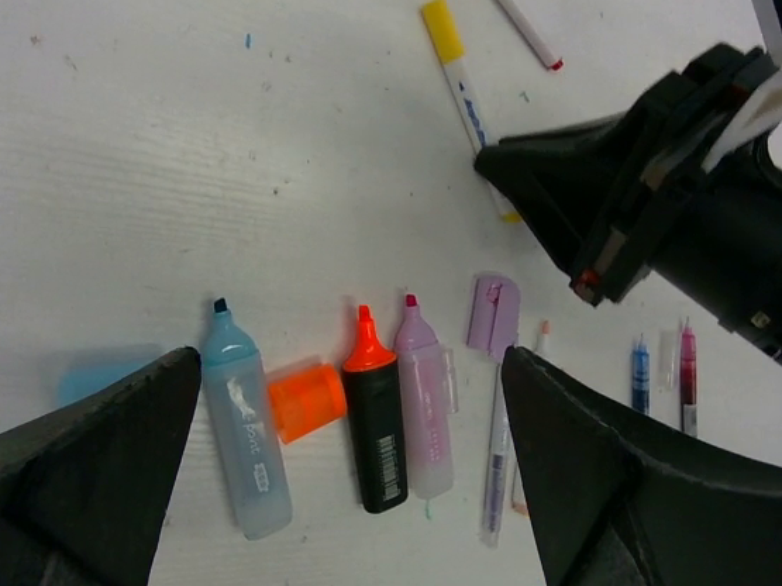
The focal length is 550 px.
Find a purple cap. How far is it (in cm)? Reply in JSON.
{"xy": [496, 300], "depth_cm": 28.8}
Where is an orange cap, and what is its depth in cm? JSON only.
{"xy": [305, 399], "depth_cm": 23.6}
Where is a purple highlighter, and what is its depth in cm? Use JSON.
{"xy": [424, 364], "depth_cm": 26.7}
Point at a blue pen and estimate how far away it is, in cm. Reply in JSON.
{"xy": [640, 351], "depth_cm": 37.2}
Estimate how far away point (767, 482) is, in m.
0.06
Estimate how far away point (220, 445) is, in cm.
22.7
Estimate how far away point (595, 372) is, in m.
0.35
